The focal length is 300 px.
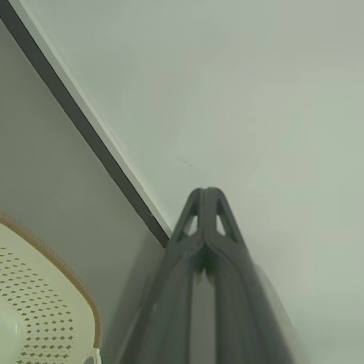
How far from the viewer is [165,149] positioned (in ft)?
2.265

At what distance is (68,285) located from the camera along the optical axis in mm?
430

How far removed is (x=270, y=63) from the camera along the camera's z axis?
0.546m

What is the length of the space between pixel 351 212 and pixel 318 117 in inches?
11.15

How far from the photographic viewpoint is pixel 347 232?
0.748 meters

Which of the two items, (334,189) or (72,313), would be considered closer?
(72,313)

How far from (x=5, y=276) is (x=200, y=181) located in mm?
444

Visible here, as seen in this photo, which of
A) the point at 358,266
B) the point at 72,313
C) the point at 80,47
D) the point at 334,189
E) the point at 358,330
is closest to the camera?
the point at 72,313

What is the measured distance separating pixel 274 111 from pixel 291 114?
3.6 centimetres

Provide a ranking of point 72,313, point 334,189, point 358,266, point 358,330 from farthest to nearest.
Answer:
point 358,330 → point 358,266 → point 334,189 → point 72,313

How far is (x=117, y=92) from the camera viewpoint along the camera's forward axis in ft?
2.069

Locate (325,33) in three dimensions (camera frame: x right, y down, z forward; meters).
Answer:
(0.253, -0.262, 0.501)

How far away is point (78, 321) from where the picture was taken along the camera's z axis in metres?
0.462

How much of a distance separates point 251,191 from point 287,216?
124 millimetres

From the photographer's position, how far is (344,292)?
0.882m

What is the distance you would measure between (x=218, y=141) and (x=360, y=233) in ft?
1.518

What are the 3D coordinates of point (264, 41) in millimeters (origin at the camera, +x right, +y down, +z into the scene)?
(151, -254, 527)

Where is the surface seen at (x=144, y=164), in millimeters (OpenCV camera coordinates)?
(-88, -43, 725)

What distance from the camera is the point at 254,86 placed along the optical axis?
0.575m

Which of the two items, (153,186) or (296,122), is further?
(153,186)

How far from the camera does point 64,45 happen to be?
59.1 cm

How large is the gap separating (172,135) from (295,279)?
595 millimetres

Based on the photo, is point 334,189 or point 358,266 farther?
point 358,266
